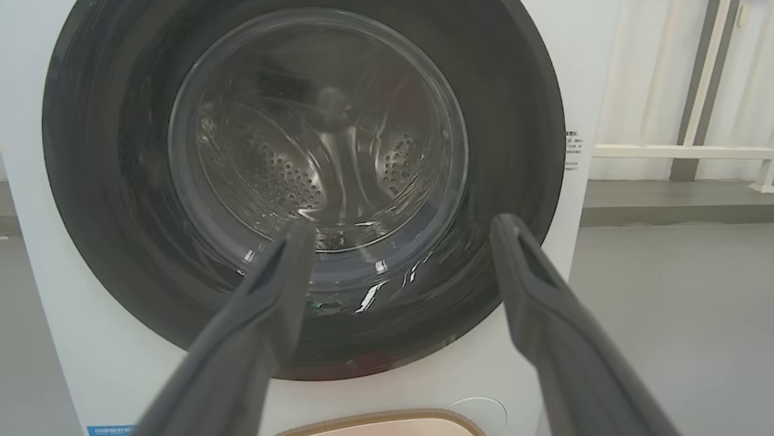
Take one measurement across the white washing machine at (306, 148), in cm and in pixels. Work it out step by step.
Real size ≈ 59.2 cm
Edges: (3, 148), (589, 148)
Apparent size = 589 - 3 = 586 px
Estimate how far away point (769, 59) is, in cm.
165.7
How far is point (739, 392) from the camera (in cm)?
82.1
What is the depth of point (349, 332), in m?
0.500
